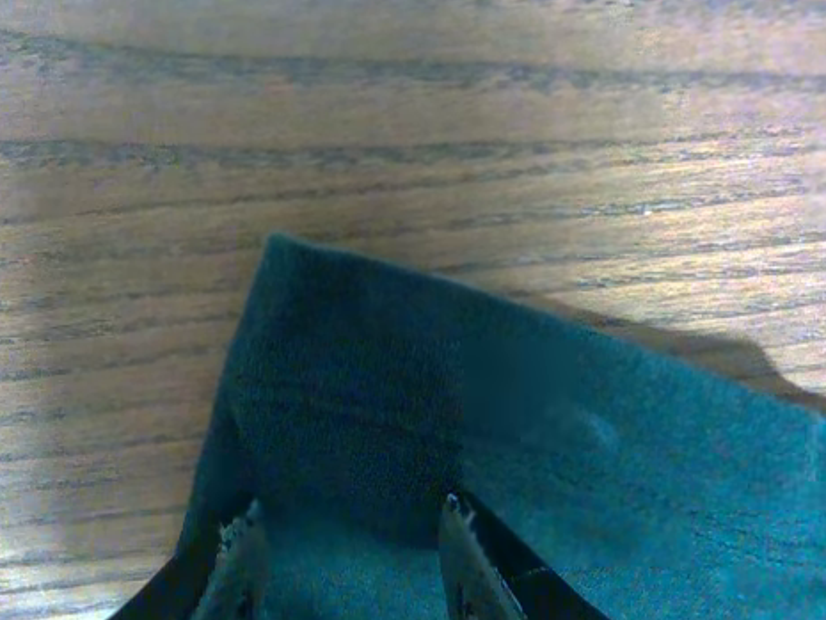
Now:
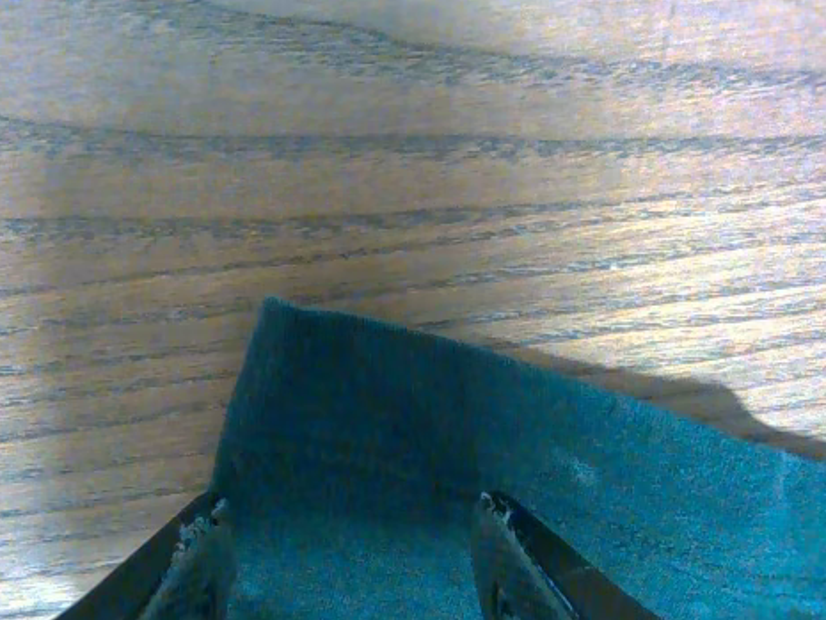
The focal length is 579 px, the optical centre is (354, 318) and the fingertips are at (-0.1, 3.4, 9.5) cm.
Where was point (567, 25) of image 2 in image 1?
out of view
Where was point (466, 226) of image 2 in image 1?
[492, 162]
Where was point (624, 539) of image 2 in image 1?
[644, 501]
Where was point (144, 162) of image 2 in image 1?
[146, 82]
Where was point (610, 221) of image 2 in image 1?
[646, 161]
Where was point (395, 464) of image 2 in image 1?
[404, 417]
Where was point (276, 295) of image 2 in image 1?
[283, 232]
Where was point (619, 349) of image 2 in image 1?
[649, 300]
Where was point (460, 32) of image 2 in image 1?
out of view
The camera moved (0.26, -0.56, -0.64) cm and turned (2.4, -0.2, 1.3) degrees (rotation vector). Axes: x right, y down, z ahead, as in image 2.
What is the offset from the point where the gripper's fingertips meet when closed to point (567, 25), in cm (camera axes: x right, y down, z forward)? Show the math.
Same point in image 1: out of view, so can't triangulate
Depth ≈ 9.9 cm
Right of the camera = (x − centre x) × depth ÷ focal length = (567 − 354) × 9.9 ÷ 579 = 3.6 cm
Down from the camera = (y − centre y) × depth ÷ focal length = (25 − 318) × 9.9 ÷ 579 = -5.0 cm
Offset = (right, down, depth) − fingertips = (3.6, -5.0, 9.9) − (-0.1, 3.4, 9.5) = (3.7, -8.4, 0.4) cm
Between the fingers? no
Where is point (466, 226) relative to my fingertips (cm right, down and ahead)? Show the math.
Same point in image 1: (492, 162)
Lens distortion: small
Corrected for the turn = (492, 162) rotated by (-2.4, 0.2, -1.3) degrees = (489, 185)
Parallax in y = 185 − 226 = -41 px
Pixels from centre = 185 − 318 = -133 px
Depth = (focal length × move down − pixels from centre × move ahead) ÷ parallax = (579 × (-0.56) − (-133) × (-0.64)) ÷ (-41) = (-324.24 − 85.12) ÷ (-41) = -409.36 ÷ (-41) = 10.0 cm
Right of the camera = (x − centre x) × depth ÷ focal length = (466 − 354) × 10.0 ÷ 579 = 1.9 cm
Down from the camera = (y − centre y) × depth ÷ focal length = (226 − 318) × 10.0 ÷ 579 = -1.6 cm
Offset = (right, down, depth) − fingertips = (1.9, -1.6, 10.0) − (-0.1, 3.4, 9.5) = (2.0, -5.0, 0.5) cm
Between the fingers? no
